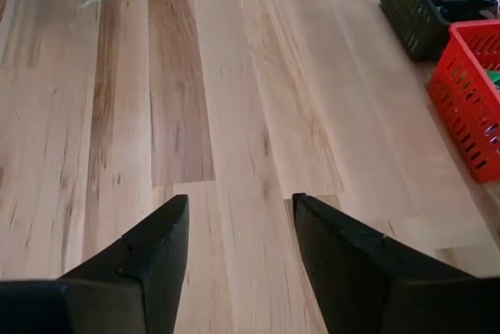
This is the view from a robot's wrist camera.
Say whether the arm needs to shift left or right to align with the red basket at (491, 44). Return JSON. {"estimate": "right"}
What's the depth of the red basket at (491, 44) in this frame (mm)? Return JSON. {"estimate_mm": 246}
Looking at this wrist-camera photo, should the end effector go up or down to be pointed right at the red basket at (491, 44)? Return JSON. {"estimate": "up"}
